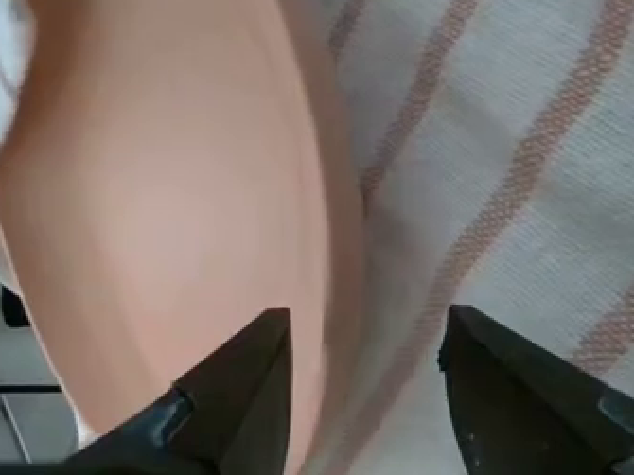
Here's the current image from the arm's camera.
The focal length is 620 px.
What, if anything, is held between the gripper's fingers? The gripper isn't holding anything between its fingers.
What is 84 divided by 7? 12
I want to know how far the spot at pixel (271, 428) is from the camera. ~7.7 centimeters
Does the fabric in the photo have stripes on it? Yes, it does.
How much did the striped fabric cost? I can't tell from the photo.
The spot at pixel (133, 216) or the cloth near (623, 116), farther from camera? the spot at pixel (133, 216)
